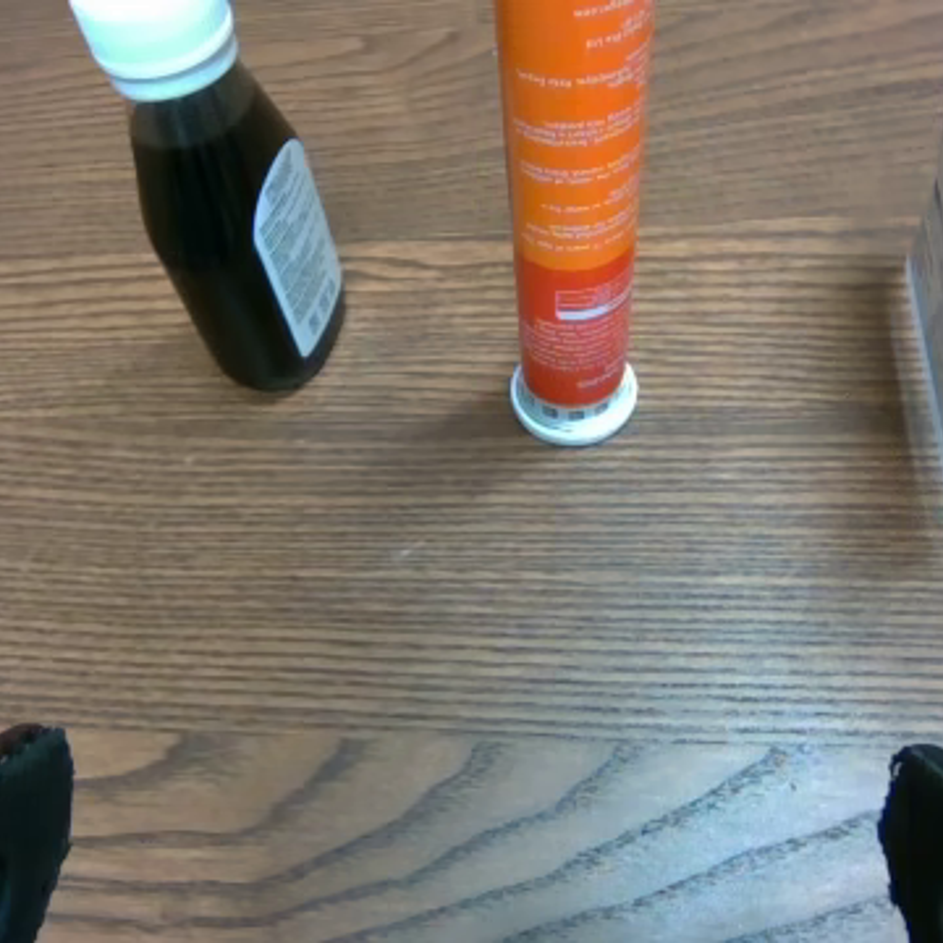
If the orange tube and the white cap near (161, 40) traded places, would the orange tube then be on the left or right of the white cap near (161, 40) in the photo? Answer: left
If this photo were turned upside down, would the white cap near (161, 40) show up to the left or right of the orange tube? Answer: right
